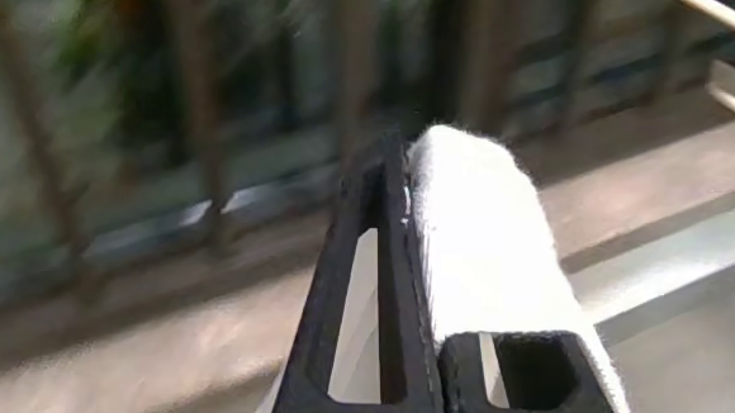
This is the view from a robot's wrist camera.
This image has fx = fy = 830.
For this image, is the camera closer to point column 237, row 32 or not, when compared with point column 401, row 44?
Yes

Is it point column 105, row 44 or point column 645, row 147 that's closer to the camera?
point column 105, row 44

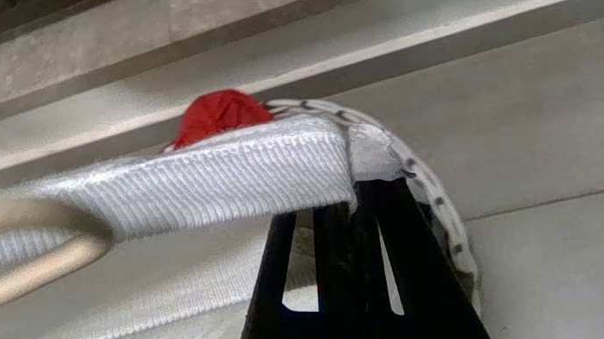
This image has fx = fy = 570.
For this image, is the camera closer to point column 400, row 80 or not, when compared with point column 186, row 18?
No

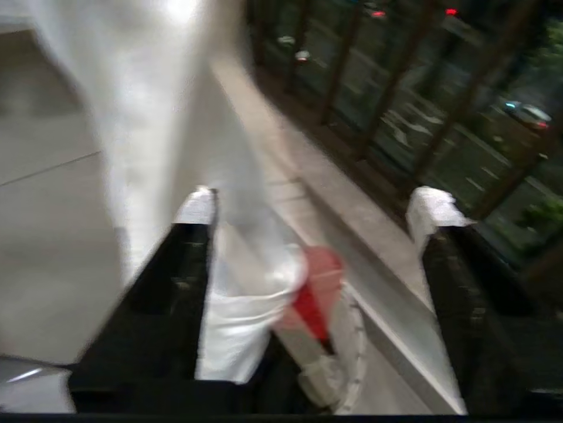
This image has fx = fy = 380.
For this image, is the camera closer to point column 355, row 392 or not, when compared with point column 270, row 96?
Yes

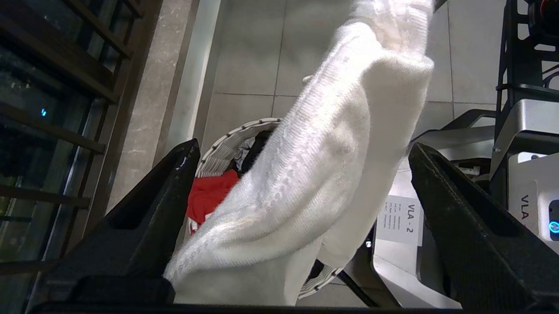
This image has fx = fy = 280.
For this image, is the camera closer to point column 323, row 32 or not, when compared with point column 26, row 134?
No

